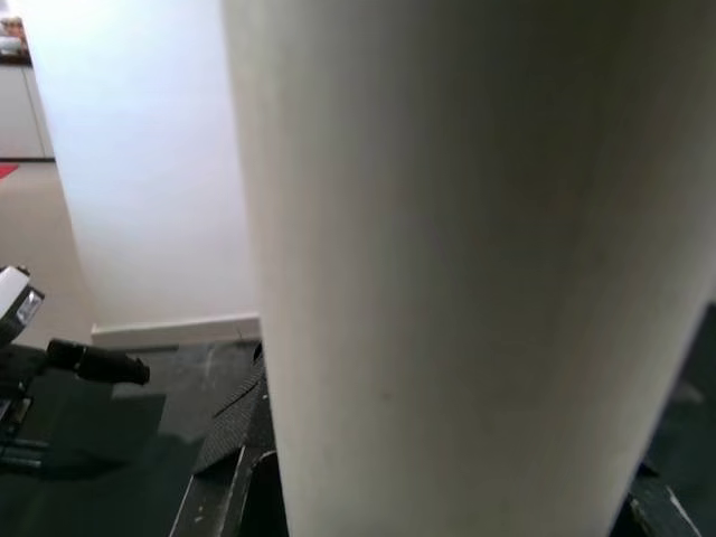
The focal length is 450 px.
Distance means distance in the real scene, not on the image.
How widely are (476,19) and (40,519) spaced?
0.391 m

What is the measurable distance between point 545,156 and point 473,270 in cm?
1.2

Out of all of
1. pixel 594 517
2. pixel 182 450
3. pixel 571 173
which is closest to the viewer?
pixel 571 173

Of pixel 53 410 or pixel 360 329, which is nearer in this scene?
pixel 360 329

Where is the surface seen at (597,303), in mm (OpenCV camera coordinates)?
(24, 4, 45)

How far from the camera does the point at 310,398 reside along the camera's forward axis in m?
0.056

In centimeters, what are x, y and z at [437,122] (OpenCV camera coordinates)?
(0.7, -1.2, 3.9)

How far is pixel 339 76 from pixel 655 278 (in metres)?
0.037

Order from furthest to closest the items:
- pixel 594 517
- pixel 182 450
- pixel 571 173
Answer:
pixel 182 450
pixel 594 517
pixel 571 173

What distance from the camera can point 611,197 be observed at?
0.134 feet

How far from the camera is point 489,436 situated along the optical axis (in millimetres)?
52

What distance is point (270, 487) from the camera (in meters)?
0.064

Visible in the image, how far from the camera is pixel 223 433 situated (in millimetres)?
68

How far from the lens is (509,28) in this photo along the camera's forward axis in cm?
3.6

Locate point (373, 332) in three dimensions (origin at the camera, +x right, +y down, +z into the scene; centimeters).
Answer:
(0.2, 0.8, 4.9)

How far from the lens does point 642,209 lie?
42 millimetres

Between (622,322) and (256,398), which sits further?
(256,398)

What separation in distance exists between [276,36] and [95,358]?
1.436 ft

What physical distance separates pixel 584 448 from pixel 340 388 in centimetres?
3.0

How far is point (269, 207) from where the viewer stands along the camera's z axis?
51 mm

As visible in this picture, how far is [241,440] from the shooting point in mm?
66

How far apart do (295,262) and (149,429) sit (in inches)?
15.25
